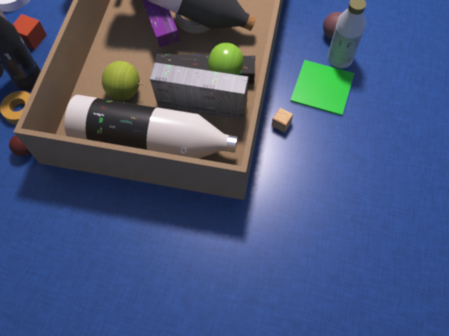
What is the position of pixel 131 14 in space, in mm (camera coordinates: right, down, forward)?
(-210, -349, 1057)

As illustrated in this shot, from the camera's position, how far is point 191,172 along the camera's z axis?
79.6 cm

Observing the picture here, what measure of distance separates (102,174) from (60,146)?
0.352 ft

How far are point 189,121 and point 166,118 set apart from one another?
42 millimetres

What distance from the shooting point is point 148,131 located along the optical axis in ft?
2.720

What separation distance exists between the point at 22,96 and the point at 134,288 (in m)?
0.459

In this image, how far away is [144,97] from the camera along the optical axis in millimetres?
958

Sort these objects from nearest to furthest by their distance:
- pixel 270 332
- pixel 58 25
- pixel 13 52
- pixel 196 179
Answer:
pixel 270 332 < pixel 196 179 < pixel 13 52 < pixel 58 25

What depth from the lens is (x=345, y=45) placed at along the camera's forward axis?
924mm

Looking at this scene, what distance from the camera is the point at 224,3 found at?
93.5 centimetres

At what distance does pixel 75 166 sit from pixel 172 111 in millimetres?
214

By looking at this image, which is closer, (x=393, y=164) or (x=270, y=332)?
(x=270, y=332)

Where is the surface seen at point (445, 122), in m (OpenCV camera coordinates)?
(0.437, -0.090, 0.925)

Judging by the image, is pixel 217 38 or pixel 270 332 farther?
pixel 217 38

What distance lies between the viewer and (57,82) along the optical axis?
0.896 meters

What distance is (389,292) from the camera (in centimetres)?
78.4

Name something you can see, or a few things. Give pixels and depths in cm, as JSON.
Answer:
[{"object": "bottle", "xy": [347, 35], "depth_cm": 89.8}]

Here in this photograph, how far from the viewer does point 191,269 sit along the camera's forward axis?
2.643 ft
